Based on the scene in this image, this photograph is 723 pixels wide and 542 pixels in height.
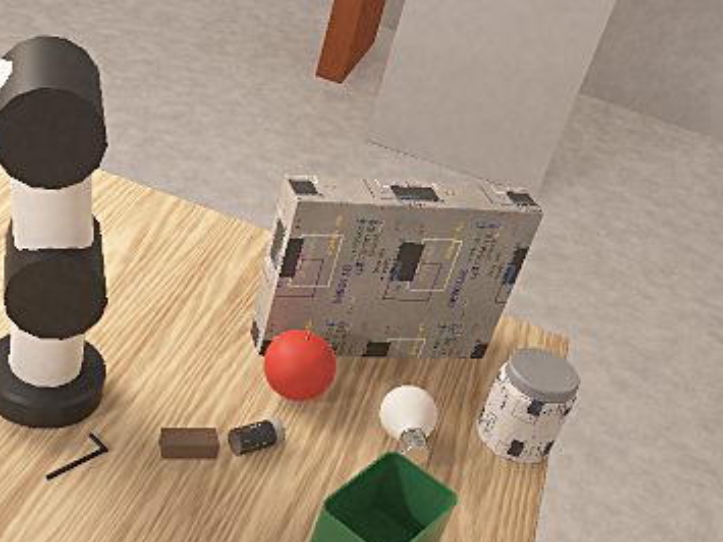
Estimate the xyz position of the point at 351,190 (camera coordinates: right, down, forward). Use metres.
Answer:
(-0.011, -0.080, 1.034)

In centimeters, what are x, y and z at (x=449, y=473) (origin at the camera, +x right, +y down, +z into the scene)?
(8.5, 20.0, 102.4)

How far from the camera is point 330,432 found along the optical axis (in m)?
1.03

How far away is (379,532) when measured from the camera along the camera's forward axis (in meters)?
0.93

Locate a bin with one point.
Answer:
[385,524]

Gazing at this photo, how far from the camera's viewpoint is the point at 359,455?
1011 millimetres

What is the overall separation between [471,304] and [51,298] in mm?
483

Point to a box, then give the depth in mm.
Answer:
(392, 265), 1076 mm

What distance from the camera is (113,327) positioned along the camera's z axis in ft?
3.52

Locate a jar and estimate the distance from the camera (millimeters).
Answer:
[528,404], 1020 millimeters

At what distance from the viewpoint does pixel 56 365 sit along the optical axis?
0.91 metres

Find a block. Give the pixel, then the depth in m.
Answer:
(188, 443), 0.934 m

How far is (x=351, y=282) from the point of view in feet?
3.52

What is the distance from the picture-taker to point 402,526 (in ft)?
3.10

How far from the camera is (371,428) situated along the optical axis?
1048 millimetres

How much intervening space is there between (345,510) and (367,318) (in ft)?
0.86
